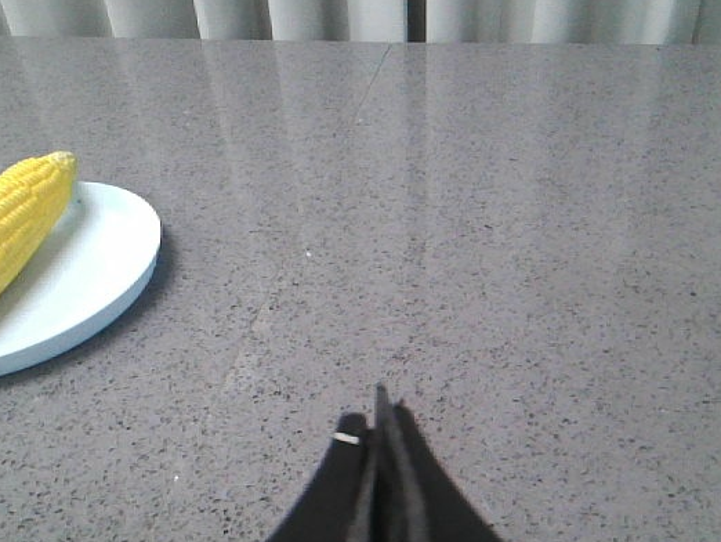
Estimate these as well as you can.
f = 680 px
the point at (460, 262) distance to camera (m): 0.41
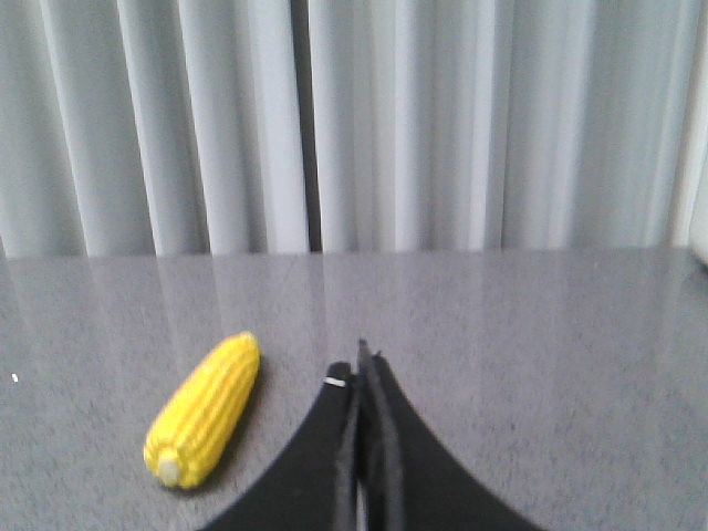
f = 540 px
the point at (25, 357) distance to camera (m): 0.56
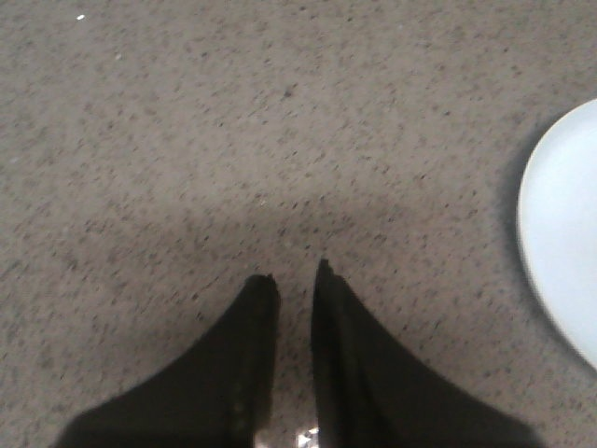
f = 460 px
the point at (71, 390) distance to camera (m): 0.22
